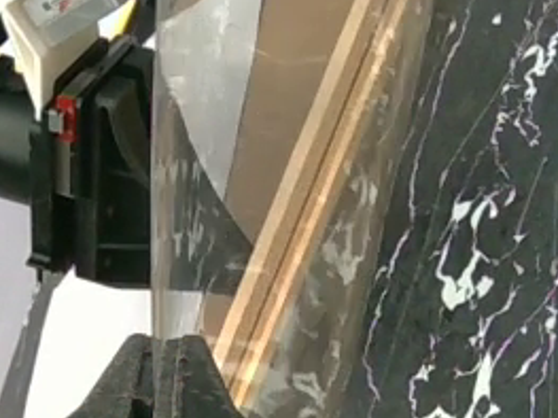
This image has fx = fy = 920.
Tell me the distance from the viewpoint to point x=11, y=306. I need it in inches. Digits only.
34.9
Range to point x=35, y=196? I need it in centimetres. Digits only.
39.2
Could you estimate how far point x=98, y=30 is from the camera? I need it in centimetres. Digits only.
39.0
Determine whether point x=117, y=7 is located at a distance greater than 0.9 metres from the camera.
No.
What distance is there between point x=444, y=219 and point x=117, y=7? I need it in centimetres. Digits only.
14.7
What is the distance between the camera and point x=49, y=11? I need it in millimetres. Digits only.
349
